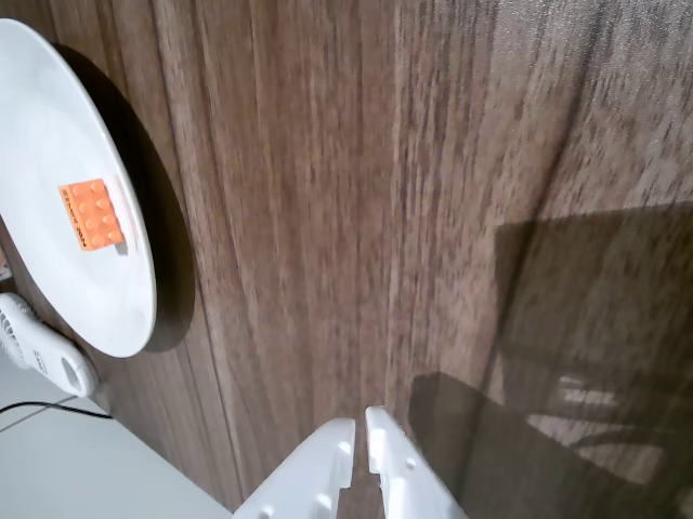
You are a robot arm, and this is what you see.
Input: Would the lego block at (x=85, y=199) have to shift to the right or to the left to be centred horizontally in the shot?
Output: right
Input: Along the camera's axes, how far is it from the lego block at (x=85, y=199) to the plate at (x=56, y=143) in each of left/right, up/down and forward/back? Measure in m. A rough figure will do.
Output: left by 0.03 metres, up by 0.04 metres and forward by 0.03 metres
